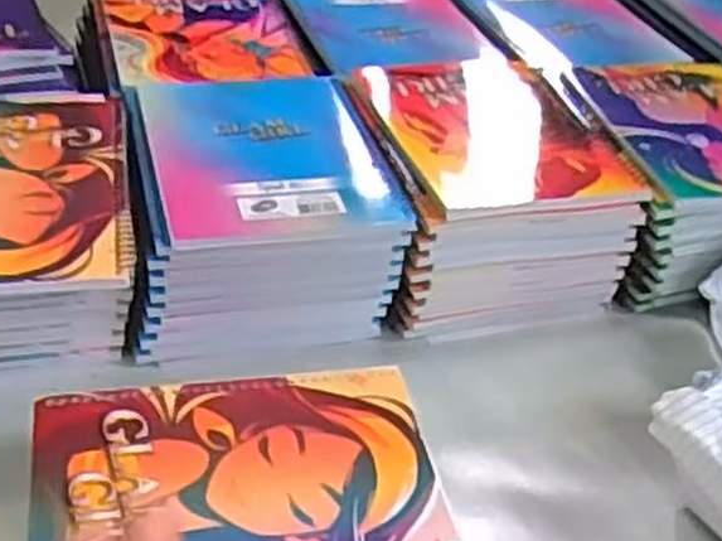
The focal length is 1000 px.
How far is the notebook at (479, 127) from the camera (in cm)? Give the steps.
Edges: (345, 80), (649, 198)
Real size ≈ 23.5 cm
Size in pixels = √((649 - 345)² + (198 - 80)²) = 326 px
Distance = focal length · real size / size in pixels = 1000 · 23.5 / 326 = 72.1 cm
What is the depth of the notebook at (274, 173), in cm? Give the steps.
Edges: (135, 89), (412, 225)
Real size ≈ 20.4 cm
Size in pixels = √((412 - 135)² + (225 - 89)²) = 309 px
Distance = focal length · real size / size in pixels = 1000 · 20.4 / 309 = 66.0 cm
